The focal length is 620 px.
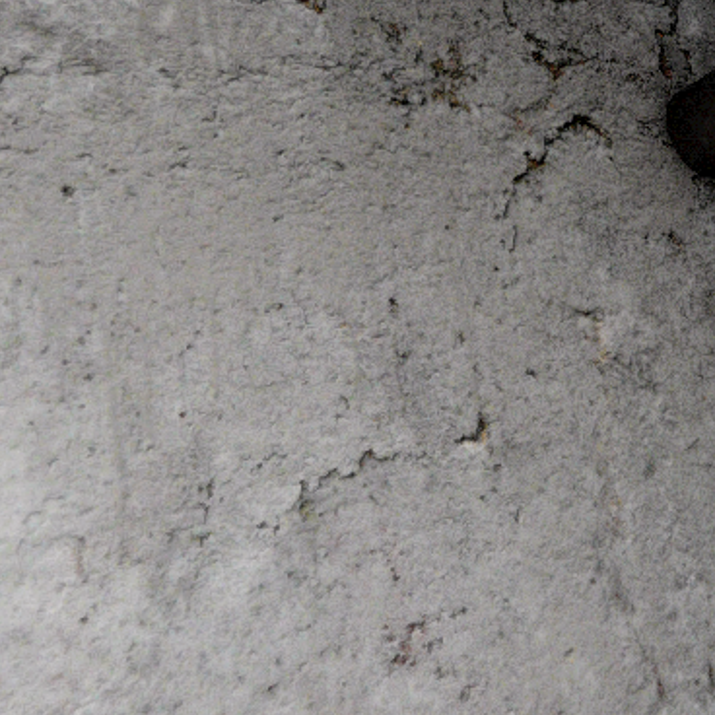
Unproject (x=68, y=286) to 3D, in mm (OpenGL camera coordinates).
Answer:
(-1063, 261, -2174)

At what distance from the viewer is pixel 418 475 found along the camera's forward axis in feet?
8.88

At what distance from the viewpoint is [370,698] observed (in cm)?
240

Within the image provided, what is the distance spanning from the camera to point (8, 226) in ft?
6.94

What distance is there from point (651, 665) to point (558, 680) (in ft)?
1.86

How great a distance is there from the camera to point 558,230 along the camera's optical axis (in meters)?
3.42

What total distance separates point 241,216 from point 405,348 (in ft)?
3.00

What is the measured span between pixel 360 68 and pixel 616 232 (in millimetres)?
1683

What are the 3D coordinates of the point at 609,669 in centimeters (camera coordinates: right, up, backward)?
(112, -142, -296)

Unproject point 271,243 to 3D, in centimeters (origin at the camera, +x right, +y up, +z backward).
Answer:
(-38, 48, -260)

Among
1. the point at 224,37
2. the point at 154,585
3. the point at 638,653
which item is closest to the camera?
the point at 154,585

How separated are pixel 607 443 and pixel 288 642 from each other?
74.0 inches

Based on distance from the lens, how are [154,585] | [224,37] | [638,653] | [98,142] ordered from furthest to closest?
[638,653] > [224,37] > [98,142] > [154,585]

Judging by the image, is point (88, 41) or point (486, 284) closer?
point (88, 41)

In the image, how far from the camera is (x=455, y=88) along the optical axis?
329cm

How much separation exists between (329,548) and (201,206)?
1.47 metres

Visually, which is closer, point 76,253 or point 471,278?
point 76,253

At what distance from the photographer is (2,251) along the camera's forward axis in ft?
6.85

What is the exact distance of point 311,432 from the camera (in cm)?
251

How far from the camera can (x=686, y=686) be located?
10.4ft

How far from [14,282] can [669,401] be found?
128 inches

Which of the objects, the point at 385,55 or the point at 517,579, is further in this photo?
the point at 385,55

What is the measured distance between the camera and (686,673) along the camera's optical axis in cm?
318
